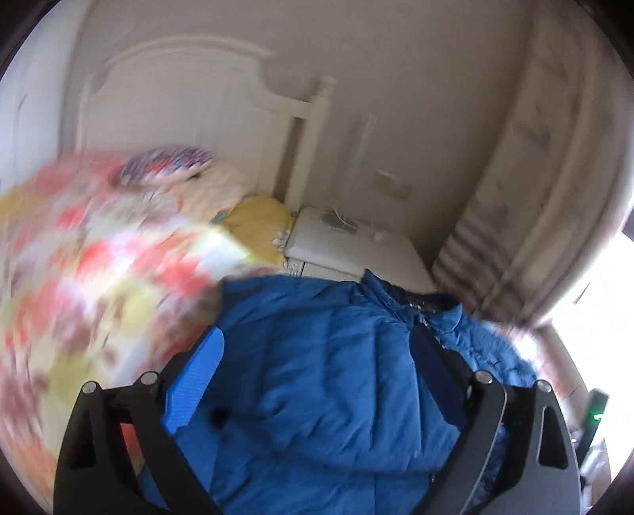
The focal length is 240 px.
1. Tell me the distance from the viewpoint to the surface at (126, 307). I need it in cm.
The distance between the lens and the surface at (126, 307) is 20.8 cm.
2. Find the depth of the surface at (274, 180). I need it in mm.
The estimated depth of the surface at (274, 180) from the camera is 979 mm.
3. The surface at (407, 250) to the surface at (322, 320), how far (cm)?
From the surface at (407, 250) to the surface at (322, 320) it is 81.7 cm.
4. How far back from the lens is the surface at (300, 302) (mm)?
The camera sees the surface at (300, 302) at a depth of 279 mm.
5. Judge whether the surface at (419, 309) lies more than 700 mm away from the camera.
No.
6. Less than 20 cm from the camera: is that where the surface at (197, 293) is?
No.
